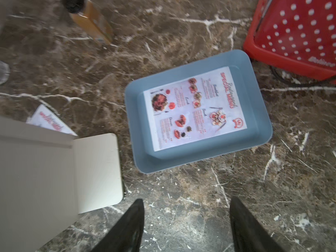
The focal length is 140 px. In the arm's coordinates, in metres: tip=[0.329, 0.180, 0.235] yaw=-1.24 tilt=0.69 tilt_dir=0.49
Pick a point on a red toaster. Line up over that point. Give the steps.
Red toaster: at (324, 36)
Spot straight below the gripper: (200, 173)
Gap right in the image ≈ 0.195 m
Gap up in the image ≈ 0.199 m
Image right, in the arm's axes = (cos(yaw), sin(yaw)) = (cos(-1.24), sin(-1.24)) = (0.325, -0.946)
Image up, in the arm's axes = (-sin(yaw), cos(yaw)) = (0.946, 0.325)
Move = gap right × image right + gap up × image up = 0.195 × (0.325, -0.946) + 0.199 × (0.946, 0.325) = (0.252, -0.120) m
Target = tip + move = (0.329, 0.180) + (0.252, -0.120) = (0.581, 0.060) m
Length of the move = √(0.252² + (-0.120)²) = 0.279 m
Lined up before moving (within 0.02 m)? 0.279 ≥ 0.02, so no
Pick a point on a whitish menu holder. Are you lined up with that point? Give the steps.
Whitish menu holder: at (29, 170)
Spot straight below the gripper: (200, 173)
Gap right in the image ≈ -0.238 m
Gap up in the image ≈ 0.012 m
Image right, in the arm's axes = (cos(yaw), sin(yaw)) = (cos(-1.24), sin(-1.24)) = (0.325, -0.946)
Image up, in the arm's axes = (-sin(yaw), cos(yaw)) = (0.946, 0.325)
Move = gap right × image right + gap up × image up = -0.238 × (0.325, -0.946) + 0.012 × (0.946, 0.325) = (-0.066, 0.229) m
Target = tip + move = (0.329, 0.180) + (-0.066, 0.229) = (0.263, 0.409) m
Length of the move = √((-0.066)² + 0.229²) = 0.238 m
Lined up (within 0.02 m)? 0.238 ≥ 0.02, so no
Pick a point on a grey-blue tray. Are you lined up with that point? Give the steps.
Grey-blue tray: at (138, 130)
Spot straight below the gripper: (200, 173)
Gap right in the image ≈ -0.134 m
Gap up in the image ≈ 0.084 m
Image right, in the arm's axes = (cos(yaw), sin(yaw)) = (cos(-1.24), sin(-1.24)) = (0.325, -0.946)
Image up, in the arm's axes = (-sin(yaw), cos(yaw)) = (0.946, 0.325)
Move = gap right × image right + gap up × image up = -0.134 × (0.325, -0.946) + 0.084 × (0.946, 0.325) = (0.036, 0.154) m
Target = tip + move = (0.329, 0.180) + (0.036, 0.154) = (0.365, 0.334) m
Length of the move = √(0.036² + 0.154²) = 0.158 m
Lined up (within 0.02 m)? 0.158 ≥ 0.02, so no
